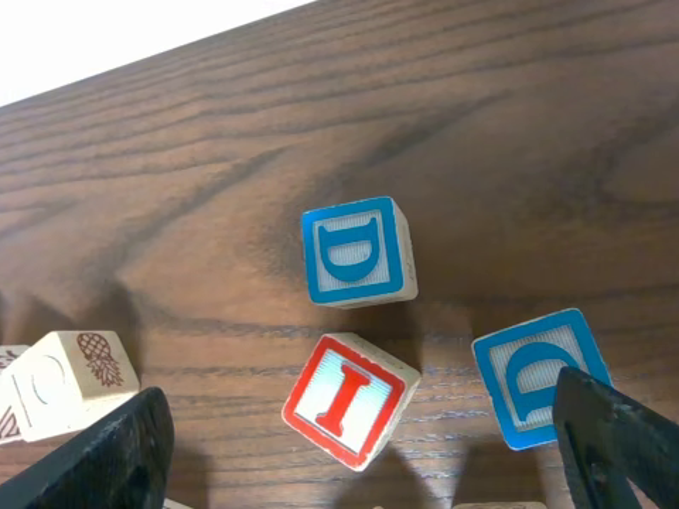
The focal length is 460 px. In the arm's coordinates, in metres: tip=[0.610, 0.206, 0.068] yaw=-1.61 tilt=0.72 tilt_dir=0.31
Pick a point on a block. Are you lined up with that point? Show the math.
Block: at (355, 388)
Spot straight below the gripper: (387, 405)
Gap right in the image ≈ -0.009 m
Gap up in the image ≈ 0.005 m
Image right, in the arm's axes = (cos(yaw), sin(yaw)) = (cos(-1.61), sin(-1.61)) = (-0.039, -0.999)
Image up, in the arm's axes = (-sin(yaw), cos(yaw)) = (0.999, -0.039)
Move = gap right × image right + gap up × image up = -0.009 × (-0.039, -0.999) + 0.005 × (0.999, -0.039) = (0.005, 0.009) m
Goal = tip + move = (0.610, 0.206) + (0.005, 0.009) = (0.615, 0.215) m
Distance to move = √(0.005² + 0.009²) = 0.010 m
Lined up (within 0.02 m)? 0.010 < 0.02, so yes
